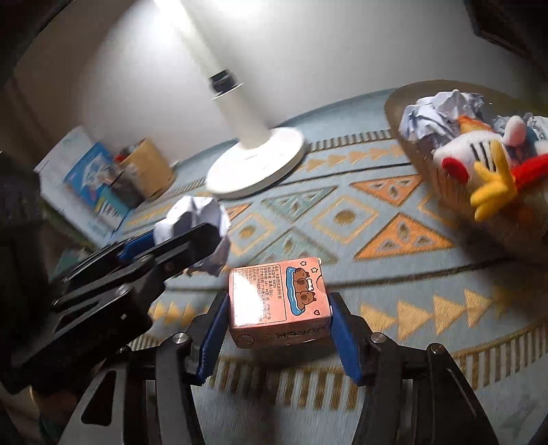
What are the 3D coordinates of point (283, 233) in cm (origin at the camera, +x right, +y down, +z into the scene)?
(0.6, -0.9, 19.5)

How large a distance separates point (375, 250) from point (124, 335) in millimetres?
163

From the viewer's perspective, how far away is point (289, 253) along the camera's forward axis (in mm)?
179

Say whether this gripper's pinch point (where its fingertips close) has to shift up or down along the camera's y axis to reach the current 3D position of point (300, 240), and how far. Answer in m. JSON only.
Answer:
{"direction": "up", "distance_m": 0.039}

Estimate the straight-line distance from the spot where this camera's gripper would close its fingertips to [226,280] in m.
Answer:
0.076

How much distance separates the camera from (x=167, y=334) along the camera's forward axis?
7.03 inches

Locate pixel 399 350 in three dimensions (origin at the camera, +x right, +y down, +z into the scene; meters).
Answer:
(0.047, 0.041, 0.063)

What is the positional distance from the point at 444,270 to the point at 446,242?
2.4cm

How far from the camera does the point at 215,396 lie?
0.125m

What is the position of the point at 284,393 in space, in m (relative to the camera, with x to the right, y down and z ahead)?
(0.005, 0.099, 0.113)

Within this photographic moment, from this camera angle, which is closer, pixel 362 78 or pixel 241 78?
pixel 362 78

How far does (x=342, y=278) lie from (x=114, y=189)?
0.537 m

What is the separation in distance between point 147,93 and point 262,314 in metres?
0.446

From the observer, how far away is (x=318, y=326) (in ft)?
0.341

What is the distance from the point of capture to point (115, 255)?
10.7cm

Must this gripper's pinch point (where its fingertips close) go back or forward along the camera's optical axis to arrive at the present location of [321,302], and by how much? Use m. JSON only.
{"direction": "back", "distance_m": 0.025}

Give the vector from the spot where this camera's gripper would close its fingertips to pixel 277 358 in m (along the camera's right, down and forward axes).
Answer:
(0.000, 0.043, 0.001)

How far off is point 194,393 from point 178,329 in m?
0.067

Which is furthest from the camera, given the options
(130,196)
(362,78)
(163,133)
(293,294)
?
(130,196)

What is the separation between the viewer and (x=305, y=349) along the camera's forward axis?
0.418ft

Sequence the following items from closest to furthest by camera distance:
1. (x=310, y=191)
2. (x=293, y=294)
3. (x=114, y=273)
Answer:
(x=114, y=273) → (x=293, y=294) → (x=310, y=191)

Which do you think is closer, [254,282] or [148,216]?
[254,282]

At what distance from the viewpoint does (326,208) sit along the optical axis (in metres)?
0.191

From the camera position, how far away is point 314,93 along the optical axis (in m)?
0.273

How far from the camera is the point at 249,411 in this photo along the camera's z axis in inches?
4.37

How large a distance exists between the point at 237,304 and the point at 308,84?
0.331 m

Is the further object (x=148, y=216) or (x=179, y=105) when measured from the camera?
(x=148, y=216)
